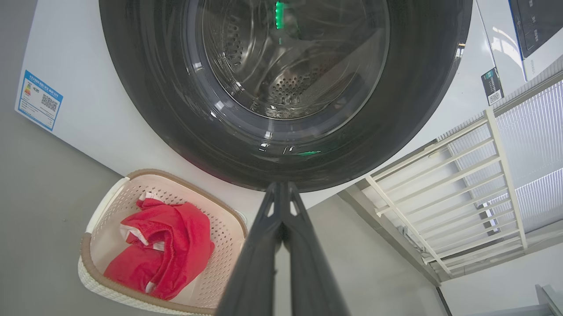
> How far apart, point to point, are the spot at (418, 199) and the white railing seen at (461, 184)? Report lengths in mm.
That's roughly 288 millimetres.
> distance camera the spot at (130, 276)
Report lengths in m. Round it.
Around 0.36 metres.
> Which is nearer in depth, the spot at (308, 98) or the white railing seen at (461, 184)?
The spot at (308, 98), it seems.
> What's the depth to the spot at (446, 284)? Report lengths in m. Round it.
Around 1.95 metres.
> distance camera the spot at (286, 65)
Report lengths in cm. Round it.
About 37 centimetres from the camera.
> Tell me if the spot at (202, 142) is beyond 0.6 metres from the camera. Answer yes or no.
no
